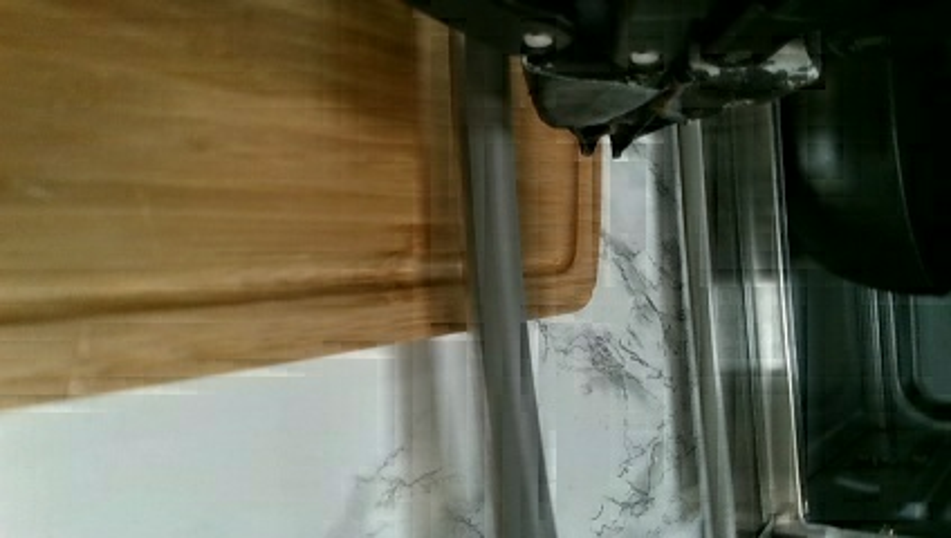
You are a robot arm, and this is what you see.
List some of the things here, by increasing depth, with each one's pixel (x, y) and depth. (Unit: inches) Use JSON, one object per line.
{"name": "wooden cutting board", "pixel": [214, 187], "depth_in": 6.0}
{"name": "black round pan", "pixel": [866, 155], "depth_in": 11.7}
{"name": "stainless steel sink", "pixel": [824, 400], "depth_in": 15.9}

